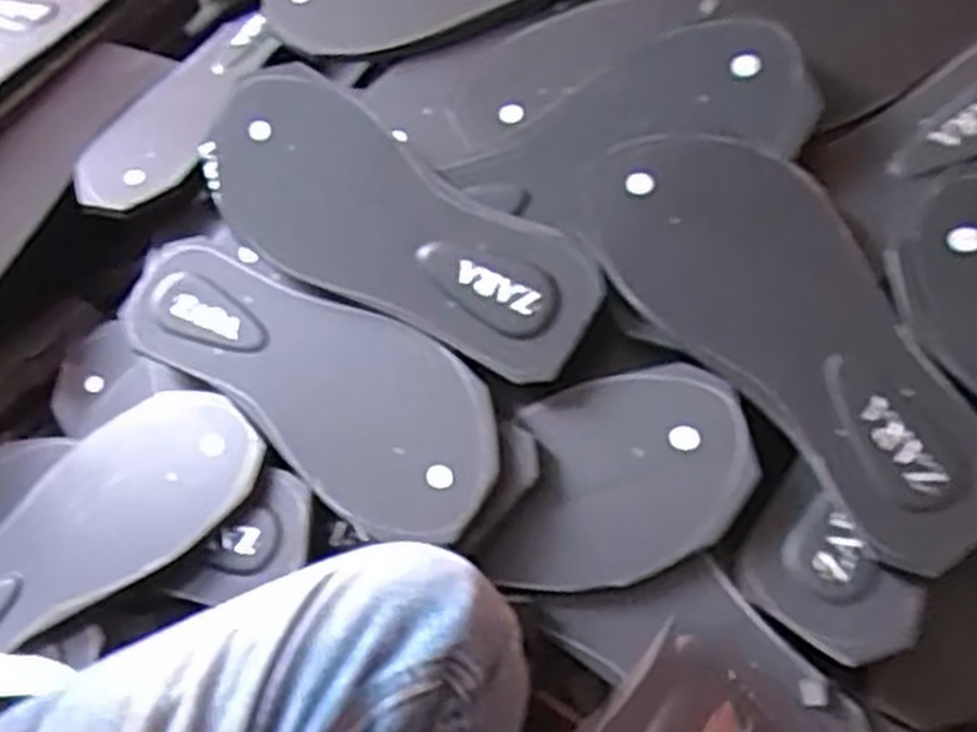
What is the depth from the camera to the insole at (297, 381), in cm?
54.1
